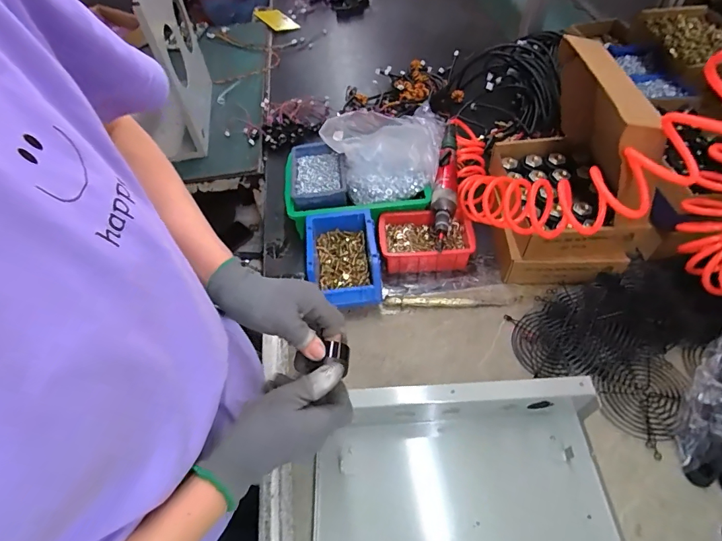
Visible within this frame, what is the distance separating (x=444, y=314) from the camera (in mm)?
626

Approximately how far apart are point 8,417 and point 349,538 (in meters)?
0.370

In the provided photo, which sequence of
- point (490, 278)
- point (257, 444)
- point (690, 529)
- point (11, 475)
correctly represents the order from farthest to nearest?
point (490, 278) → point (690, 529) → point (257, 444) → point (11, 475)

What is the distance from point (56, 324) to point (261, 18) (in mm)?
1455

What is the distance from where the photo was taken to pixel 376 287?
0.609m

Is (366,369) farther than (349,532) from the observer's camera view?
Yes

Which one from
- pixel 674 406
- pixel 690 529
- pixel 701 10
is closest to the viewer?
pixel 690 529

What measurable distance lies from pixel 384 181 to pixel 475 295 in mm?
242

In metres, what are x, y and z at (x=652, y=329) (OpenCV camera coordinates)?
(0.409, 0.083, 0.557)

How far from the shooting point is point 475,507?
45.4cm

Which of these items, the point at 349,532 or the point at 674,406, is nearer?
the point at 349,532

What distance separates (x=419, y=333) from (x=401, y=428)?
0.154 metres

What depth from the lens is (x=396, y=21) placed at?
4.365 feet

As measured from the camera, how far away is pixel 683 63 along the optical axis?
859mm

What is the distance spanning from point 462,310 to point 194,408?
1.387ft

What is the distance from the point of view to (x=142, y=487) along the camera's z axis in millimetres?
289

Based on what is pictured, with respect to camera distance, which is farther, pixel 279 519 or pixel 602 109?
pixel 602 109

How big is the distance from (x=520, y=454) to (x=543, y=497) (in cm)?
4.7

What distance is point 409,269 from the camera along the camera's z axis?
2.267 feet

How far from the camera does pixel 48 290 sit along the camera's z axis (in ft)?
0.690

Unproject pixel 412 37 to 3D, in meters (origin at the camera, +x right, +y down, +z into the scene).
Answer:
(0.160, -0.714, 1.245)

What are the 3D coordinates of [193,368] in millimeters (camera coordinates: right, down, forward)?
(-127, 75, 316)

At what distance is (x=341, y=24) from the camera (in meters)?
1.316
